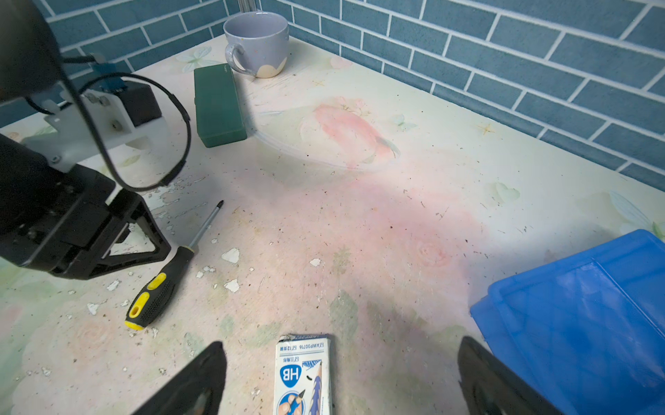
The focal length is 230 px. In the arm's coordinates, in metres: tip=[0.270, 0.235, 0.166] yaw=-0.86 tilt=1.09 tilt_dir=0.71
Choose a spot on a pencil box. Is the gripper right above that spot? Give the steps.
Pencil box: pixel (304, 377)
Where the gripper would land: (332, 374)
Offset right in the picture ≈ -0.025 m
Offset up in the picture ≈ -0.003 m
Picture right, in the arm's axes = (cos(yaw), sin(yaw)) = (cos(-0.86), sin(-0.86)) = (0.652, -0.758)
Picture up, in the arm's axes = (-sin(yaw), cos(yaw)) = (0.758, 0.652)
Move = offset right * picture right + offset up * picture up = -0.025 * (0.652, -0.758) + (-0.003) * (0.758, 0.652) = (-0.019, 0.017) m
New position = tip + move = (0.270, 0.235) + (-0.019, 0.017) = (0.251, 0.252) m
Distance to move = sqrt((-0.019)^2 + 0.017^2) = 0.025 m
Lined up (within 0.02 m)? 0.025 >= 0.02, so no
